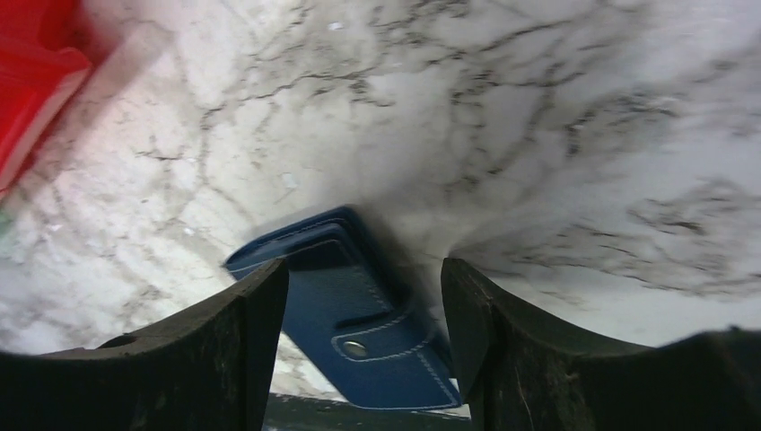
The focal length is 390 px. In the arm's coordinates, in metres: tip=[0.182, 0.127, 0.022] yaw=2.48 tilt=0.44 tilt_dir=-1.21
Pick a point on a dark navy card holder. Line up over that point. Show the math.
Dark navy card holder: pixel (359, 314)
Going straight down, the gripper lands at: (365, 266)
Offset right in the image ≈ -0.002 m
Offset up in the image ≈ -0.025 m
Image right, in the arm's axes = (cos(yaw), sin(yaw)) = (cos(2.48), sin(2.48)) = (-0.789, 0.614)
Image up, in the arm's axes = (-sin(yaw), cos(yaw)) = (-0.614, -0.789)
Move = offset right × image right + offset up × image up = -0.002 × (-0.789, 0.614) + (-0.025) × (-0.614, -0.789) = (0.017, 0.018) m
Goal = tip + move = (0.182, 0.127) + (0.017, 0.018) = (0.199, 0.145) m
Distance to move = √(0.017² + 0.018²) = 0.025 m
Lined up before the move (within 0.02 m)? 0.025 ≥ 0.02, so no
